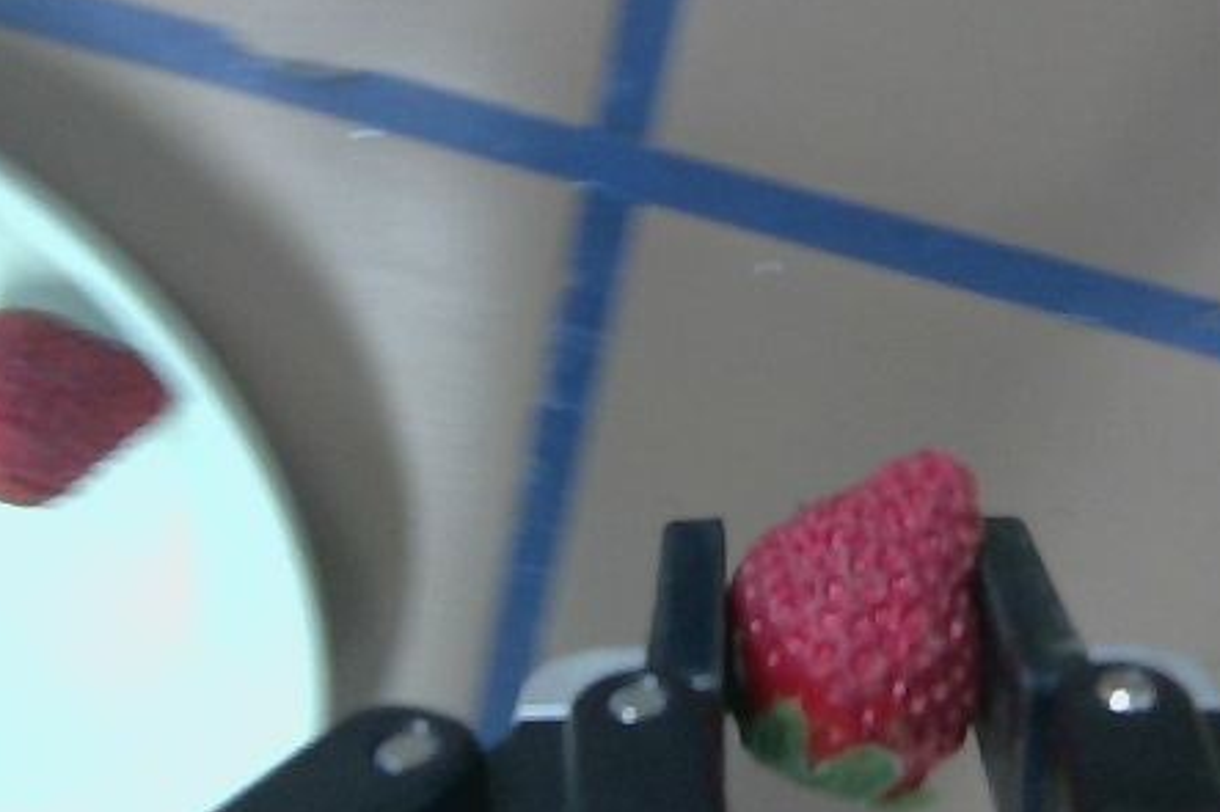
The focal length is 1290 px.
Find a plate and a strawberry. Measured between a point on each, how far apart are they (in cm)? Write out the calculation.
Plate: at (81, 664), depth ≈ 23.6 cm
Strawberry: at (852, 601), depth ≈ 13.1 cm
Offset in the image plane ≈ 13.9 cm
Depth offset = 23.6 - 13.1 = 10.5 cm
Straight-line distance = sqrt(offset in the image plane^2 + depth offset^2) = sqrt(13.9^2 + 10.5^2) = 17.4 cm
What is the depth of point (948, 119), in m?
0.204
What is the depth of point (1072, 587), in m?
0.231
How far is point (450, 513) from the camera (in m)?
0.231
